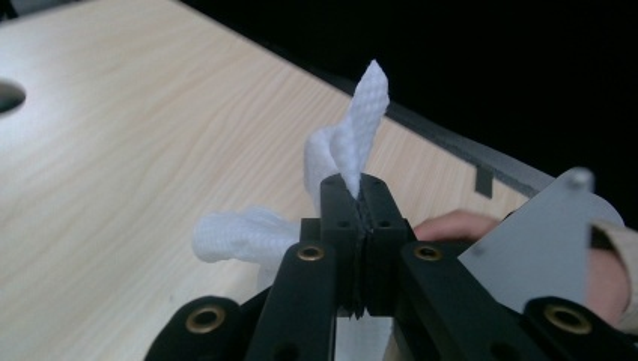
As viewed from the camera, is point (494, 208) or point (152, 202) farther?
point (494, 208)

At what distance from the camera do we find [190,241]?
247 mm

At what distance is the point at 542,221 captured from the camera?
0.13 metres

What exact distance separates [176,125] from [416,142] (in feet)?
0.87

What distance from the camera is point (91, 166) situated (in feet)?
0.86

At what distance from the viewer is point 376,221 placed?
0.08m

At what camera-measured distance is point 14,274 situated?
8.04 inches

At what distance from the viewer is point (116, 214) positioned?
24.4 centimetres

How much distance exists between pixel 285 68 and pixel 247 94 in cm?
7.6

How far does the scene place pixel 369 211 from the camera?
0.292 ft

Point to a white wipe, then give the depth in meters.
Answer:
[352,143], 0.123 meters

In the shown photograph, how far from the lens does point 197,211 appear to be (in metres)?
0.26

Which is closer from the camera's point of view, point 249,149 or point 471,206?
point 249,149

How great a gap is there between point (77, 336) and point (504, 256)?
9.36 inches

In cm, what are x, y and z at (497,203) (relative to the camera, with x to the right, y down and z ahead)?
(20.2, 2.6, 36.8)

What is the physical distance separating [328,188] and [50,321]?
0.663 feet

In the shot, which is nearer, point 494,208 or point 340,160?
point 340,160

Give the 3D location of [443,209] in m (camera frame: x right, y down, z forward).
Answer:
(0.129, 0.030, 0.340)
